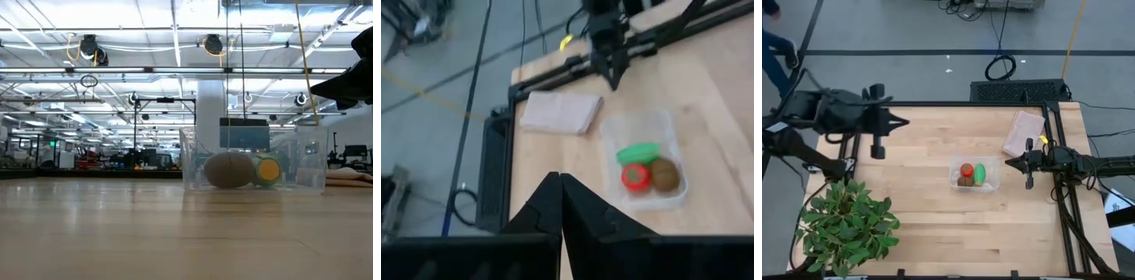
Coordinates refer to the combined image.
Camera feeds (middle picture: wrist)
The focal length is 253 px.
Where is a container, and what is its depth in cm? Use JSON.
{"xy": [644, 161], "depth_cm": 51.0}
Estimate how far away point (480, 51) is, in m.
3.156
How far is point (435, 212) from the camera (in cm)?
206.7
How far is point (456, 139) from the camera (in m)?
2.433
